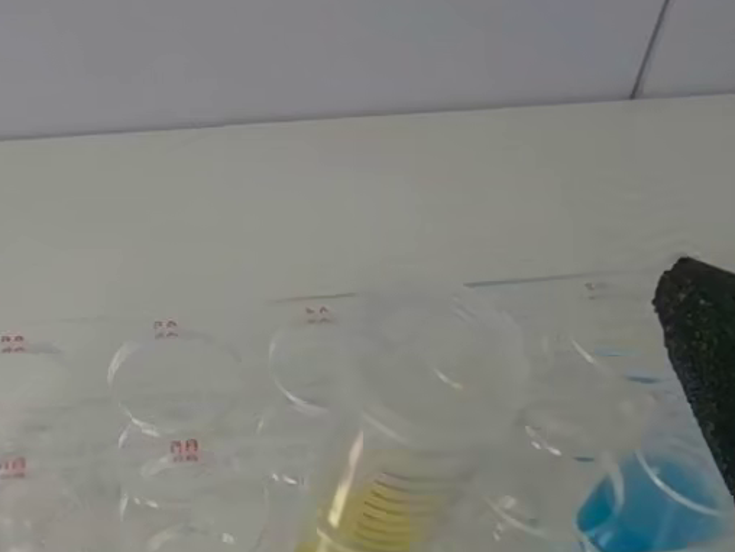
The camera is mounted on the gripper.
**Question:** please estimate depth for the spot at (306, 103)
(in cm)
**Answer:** About 41.9 cm from the camera.

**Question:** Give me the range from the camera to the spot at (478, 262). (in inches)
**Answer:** It's about 14.5 in away.

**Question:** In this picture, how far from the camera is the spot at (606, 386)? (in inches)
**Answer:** Roughly 12.9 in.

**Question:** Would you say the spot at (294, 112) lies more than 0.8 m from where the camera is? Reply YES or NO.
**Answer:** NO

